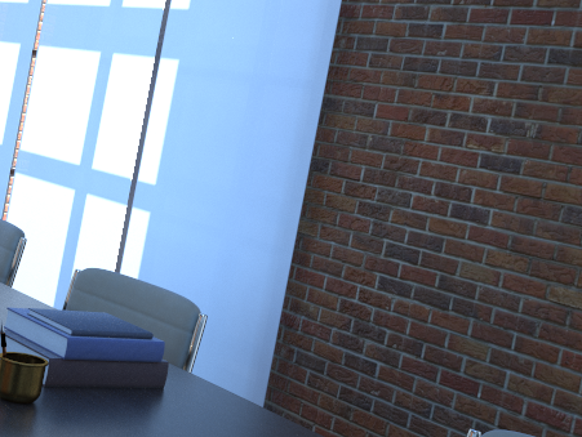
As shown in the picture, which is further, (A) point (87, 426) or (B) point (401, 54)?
(B) point (401, 54)

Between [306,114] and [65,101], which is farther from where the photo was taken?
[65,101]

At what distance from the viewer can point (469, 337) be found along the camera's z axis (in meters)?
4.16

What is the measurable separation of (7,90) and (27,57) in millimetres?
283

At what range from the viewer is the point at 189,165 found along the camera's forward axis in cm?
535

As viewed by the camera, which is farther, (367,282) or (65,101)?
(65,101)

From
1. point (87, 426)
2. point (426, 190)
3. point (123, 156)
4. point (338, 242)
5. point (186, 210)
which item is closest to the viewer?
point (87, 426)

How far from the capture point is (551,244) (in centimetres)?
395

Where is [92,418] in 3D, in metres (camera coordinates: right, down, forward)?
(-0.36, 0.36, 2.05)

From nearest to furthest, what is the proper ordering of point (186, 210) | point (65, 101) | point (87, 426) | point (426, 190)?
point (87, 426)
point (426, 190)
point (186, 210)
point (65, 101)

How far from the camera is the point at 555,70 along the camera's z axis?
4.01 meters

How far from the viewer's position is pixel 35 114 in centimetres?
648

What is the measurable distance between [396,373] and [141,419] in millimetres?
2379

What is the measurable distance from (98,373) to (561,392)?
2.04 metres

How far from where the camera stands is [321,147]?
15.8 ft

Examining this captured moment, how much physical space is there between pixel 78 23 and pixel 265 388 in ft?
8.31

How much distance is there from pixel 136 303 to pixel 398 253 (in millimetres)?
1592

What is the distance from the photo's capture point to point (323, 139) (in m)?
4.81

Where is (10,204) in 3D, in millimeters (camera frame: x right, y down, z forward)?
(-1639, -81, 6584)

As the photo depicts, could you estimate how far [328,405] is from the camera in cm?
463

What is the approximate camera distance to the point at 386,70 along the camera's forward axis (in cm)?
459

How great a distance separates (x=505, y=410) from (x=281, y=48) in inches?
72.3

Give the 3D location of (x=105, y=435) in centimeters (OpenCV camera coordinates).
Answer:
(-32, 37, 196)
